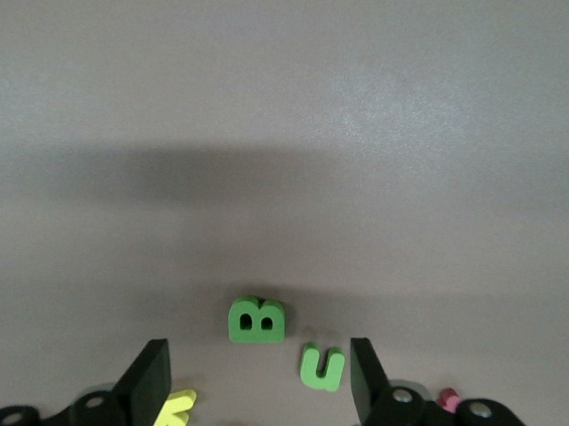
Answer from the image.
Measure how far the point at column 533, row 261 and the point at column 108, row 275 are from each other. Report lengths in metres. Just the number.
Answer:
0.238
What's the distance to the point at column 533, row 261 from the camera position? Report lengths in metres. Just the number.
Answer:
0.212
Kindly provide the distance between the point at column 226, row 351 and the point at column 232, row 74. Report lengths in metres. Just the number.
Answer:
0.156
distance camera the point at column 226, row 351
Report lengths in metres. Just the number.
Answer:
0.228
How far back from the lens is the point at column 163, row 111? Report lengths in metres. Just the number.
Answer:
0.207
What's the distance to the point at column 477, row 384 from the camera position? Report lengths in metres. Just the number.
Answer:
0.225
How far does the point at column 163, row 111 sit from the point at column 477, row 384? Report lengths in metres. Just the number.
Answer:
0.235
